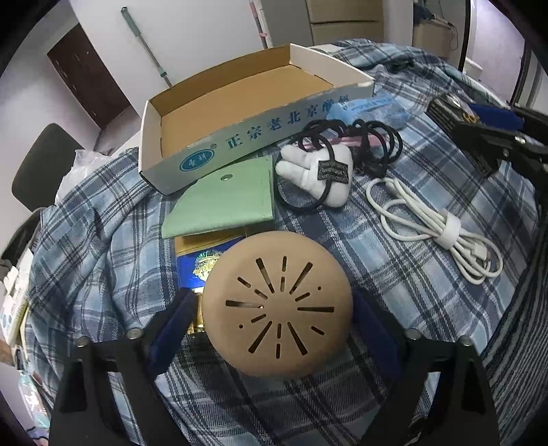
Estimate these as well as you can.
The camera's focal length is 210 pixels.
Roughly how far is the point at x=127, y=213 from the point at x=288, y=61 in the actual scene?
32.1 cm

Of the matt tan slotted foam dome at pixel x=277, y=305 and the point at x=127, y=213, which has the smaller depth?
the matt tan slotted foam dome at pixel x=277, y=305

Depth to the point at x=294, y=55, please.
24.4 cm

Find the depth of the point at x=446, y=293.
9.9 cm

I want to know how far the point at x=288, y=61 is from the camera.
26.0 cm

Now find how far the matt tan slotted foam dome at pixel x=277, y=305 is from the point at x=324, y=204.
7.8 cm

